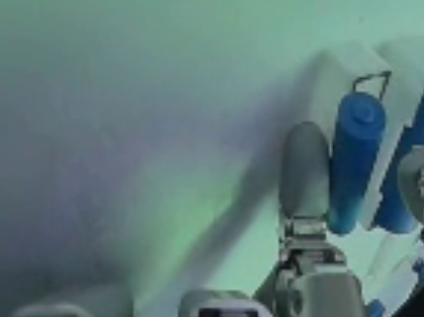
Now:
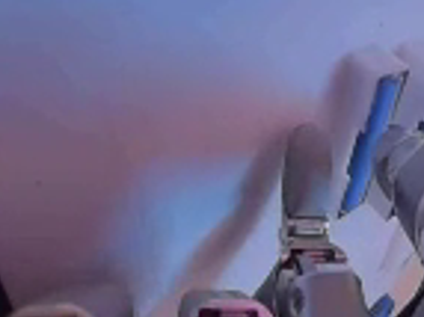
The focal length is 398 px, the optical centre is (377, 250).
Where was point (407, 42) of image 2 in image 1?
[392, 41]
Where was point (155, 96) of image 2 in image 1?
[91, 99]
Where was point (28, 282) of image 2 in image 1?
out of view
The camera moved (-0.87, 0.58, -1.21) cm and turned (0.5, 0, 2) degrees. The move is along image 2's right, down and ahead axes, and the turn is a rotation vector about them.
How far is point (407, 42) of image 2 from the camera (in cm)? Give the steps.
In image 1: (392, 41)
Lens distortion: too large to triangulate
Depth by eye ≈ 15.0 cm
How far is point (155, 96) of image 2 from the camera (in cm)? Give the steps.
In image 1: (91, 99)
Lens distortion: too large to triangulate
Depth by eye ≈ 7.8 cm
